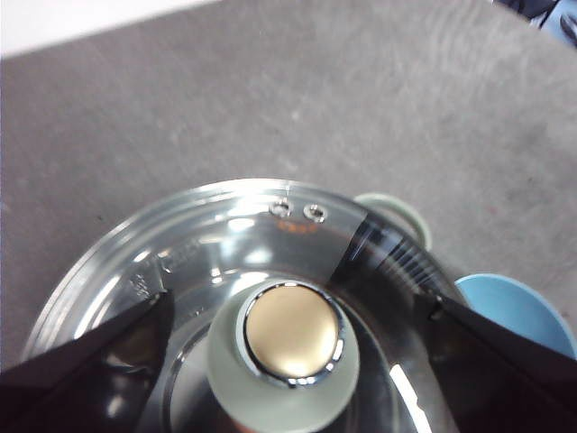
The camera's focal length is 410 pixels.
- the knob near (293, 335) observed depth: 174 mm
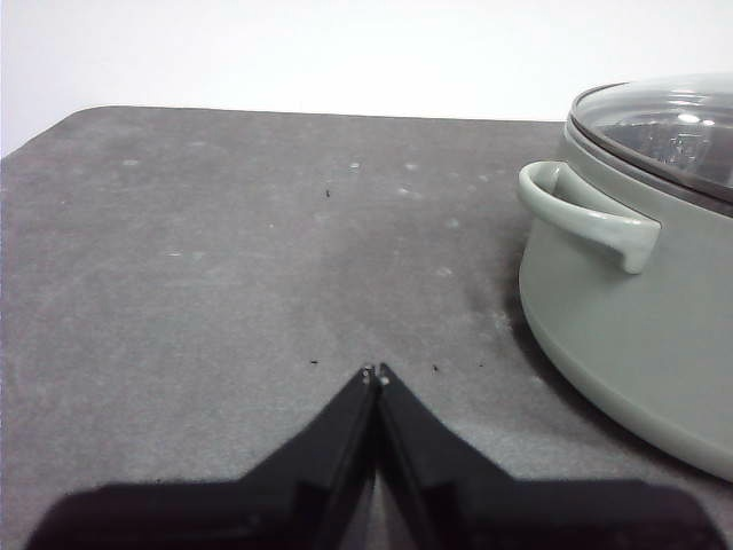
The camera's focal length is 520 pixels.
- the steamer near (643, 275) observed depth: 220 mm
